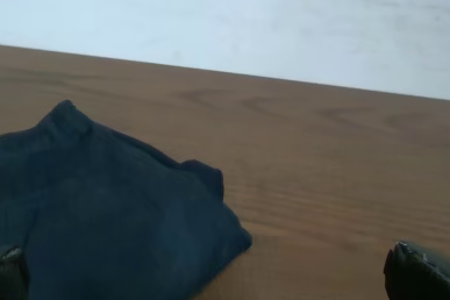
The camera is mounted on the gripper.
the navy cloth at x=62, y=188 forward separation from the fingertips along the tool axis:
18.6 cm.
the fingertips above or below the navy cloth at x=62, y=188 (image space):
Below.
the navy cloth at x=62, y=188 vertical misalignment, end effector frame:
10.7 cm down.
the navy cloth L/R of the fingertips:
Left.
